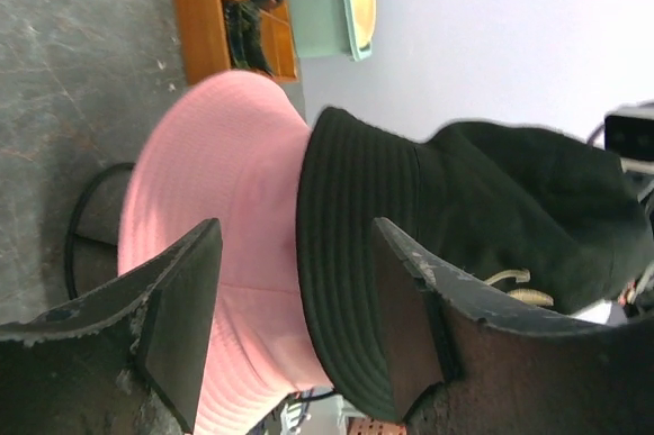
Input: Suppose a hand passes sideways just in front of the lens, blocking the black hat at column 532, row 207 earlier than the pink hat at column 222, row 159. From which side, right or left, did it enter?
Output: right
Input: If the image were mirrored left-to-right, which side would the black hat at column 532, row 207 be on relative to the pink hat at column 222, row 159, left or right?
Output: left
